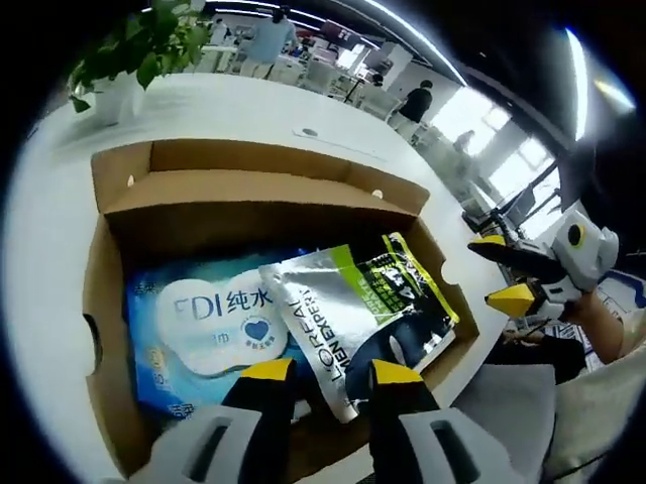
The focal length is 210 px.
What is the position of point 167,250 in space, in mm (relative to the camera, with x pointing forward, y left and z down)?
(118, 119, -9)

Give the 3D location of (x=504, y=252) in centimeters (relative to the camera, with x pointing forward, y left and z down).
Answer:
(18.4, -19.4, -1.2)

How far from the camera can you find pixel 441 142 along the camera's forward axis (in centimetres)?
366.8

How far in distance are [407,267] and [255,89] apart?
75.0 centimetres

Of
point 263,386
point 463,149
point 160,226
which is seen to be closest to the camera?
point 263,386

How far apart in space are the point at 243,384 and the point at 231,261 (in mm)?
101

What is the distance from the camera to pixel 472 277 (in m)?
0.445

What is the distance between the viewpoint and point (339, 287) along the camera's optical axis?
0.159 metres

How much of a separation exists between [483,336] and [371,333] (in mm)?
371

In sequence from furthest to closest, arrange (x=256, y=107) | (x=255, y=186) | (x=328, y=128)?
(x=328, y=128)
(x=256, y=107)
(x=255, y=186)

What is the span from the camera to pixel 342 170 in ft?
1.045

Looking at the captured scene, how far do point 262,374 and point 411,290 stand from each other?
14.8 centimetres

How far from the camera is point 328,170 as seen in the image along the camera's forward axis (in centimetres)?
30.6

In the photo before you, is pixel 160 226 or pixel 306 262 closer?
pixel 160 226

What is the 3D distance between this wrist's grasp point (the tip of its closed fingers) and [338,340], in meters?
0.009

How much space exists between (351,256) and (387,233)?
70mm

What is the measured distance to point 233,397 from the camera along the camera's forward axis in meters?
0.065

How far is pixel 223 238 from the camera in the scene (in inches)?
5.43

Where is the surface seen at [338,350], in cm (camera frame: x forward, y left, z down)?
(12.8, -0.3, 5.6)

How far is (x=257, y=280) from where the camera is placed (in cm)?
15.4

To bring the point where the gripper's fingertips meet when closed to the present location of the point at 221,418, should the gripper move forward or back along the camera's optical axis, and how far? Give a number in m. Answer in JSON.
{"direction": "back", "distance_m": 0.075}

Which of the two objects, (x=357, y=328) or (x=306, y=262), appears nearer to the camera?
(x=357, y=328)

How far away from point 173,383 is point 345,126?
74.7 centimetres

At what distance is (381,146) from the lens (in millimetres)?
634

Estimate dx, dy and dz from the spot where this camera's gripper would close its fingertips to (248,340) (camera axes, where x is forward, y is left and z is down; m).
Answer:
(0.002, 0.053, 0.001)

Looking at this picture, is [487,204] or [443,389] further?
[487,204]

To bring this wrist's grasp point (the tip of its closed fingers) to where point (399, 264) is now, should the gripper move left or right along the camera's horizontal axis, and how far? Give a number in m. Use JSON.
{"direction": "right", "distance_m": 0.068}
